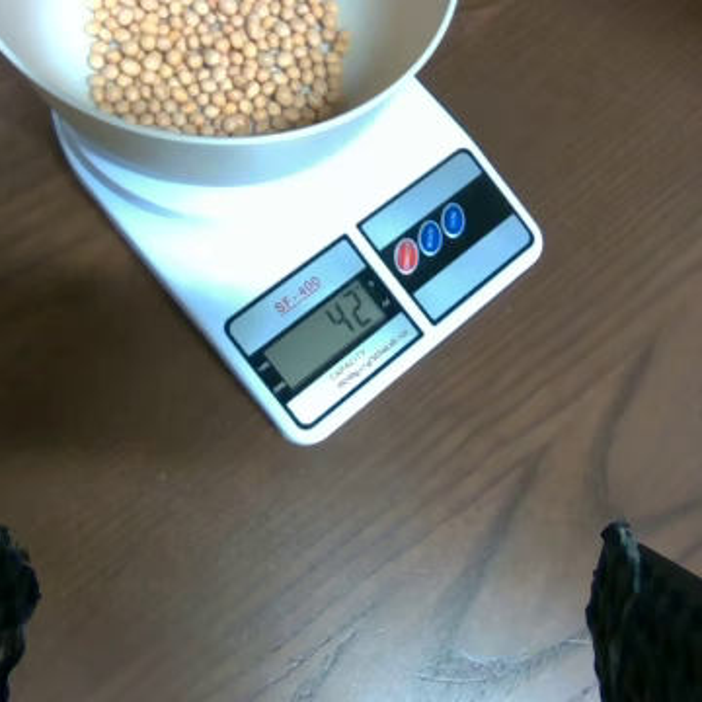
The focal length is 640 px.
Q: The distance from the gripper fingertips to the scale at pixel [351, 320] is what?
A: 183 mm
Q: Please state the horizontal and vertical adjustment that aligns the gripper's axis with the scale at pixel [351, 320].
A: right by 15 mm; down by 36 mm
